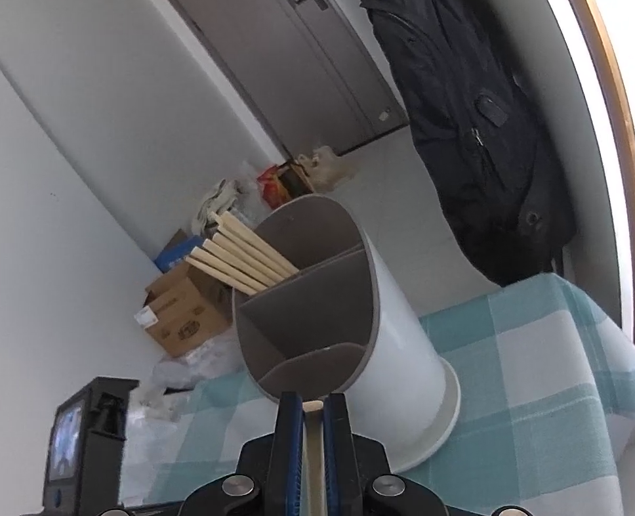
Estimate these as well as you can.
Along the viewing direction, how far away is the spot at (x=172, y=383) in meters?
About 1.240 m
Along the viewing direction, how far away is the tablecloth near (x=532, y=383) in meters?
About 0.251 m
Along the viewing direction, how far away is the black backpack near (x=473, y=120) in meters?
About 0.388 m
Along the viewing direction, how far away is the screen near (x=73, y=448) in meters?
About 0.172 m
